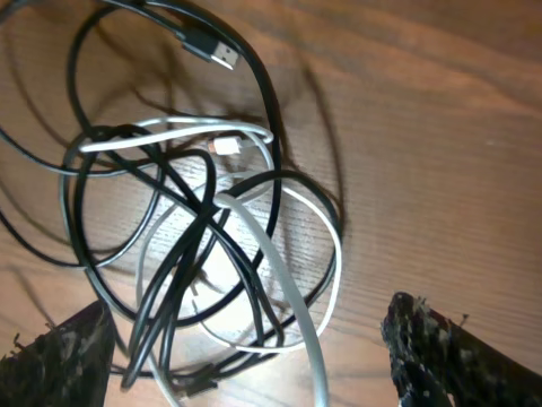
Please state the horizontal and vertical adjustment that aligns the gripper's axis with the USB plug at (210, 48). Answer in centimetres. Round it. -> 2 centimetres left, 6 centimetres up
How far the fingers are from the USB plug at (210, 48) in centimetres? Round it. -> Around 16 centimetres
